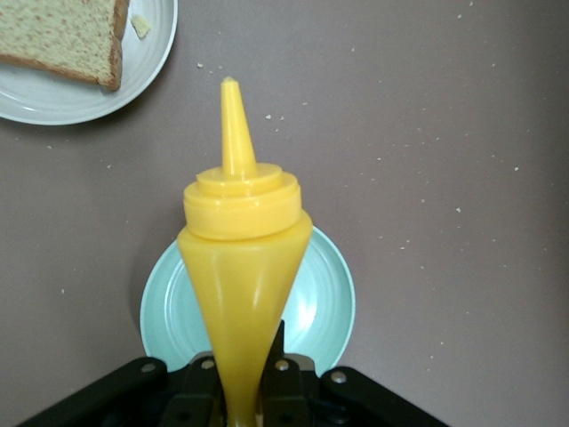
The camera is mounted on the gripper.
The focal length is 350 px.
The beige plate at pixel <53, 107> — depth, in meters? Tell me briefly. The beige plate at pixel <53, 107> lies at roughly 0.279m from the camera.
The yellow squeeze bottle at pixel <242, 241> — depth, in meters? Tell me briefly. The yellow squeeze bottle at pixel <242, 241> lies at roughly 0.104m from the camera.
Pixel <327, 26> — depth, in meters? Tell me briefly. Pixel <327, 26> lies at roughly 0.333m from the camera.
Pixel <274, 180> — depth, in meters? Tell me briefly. Pixel <274, 180> lies at roughly 0.109m from the camera.
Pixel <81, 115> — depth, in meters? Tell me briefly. Pixel <81, 115> lies at roughly 0.281m from the camera.
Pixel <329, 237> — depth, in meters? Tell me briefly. Pixel <329, 237> lies at roughly 0.356m from the camera.
